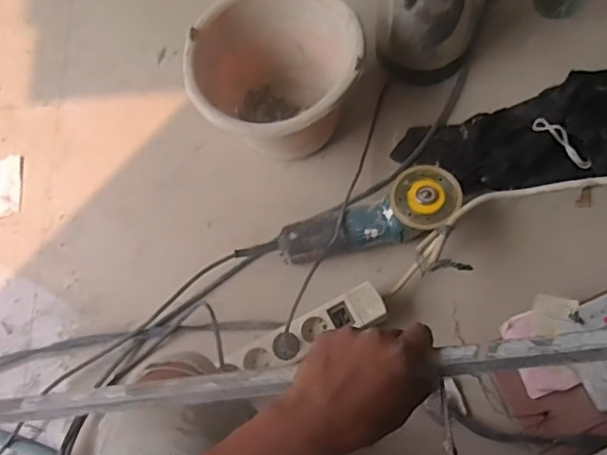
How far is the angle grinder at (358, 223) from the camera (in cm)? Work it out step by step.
Edge pixels: (248, 258), (440, 168)
Actual size ≈ 31.3 cm
Size in pixels = √((440 - 248)² + (258 - 168)²) = 212 px
Focal length ≈ 550 px
Depth = focal length × actual size / size in pixels = 550 × 31.3 / 212 = 81.2 cm
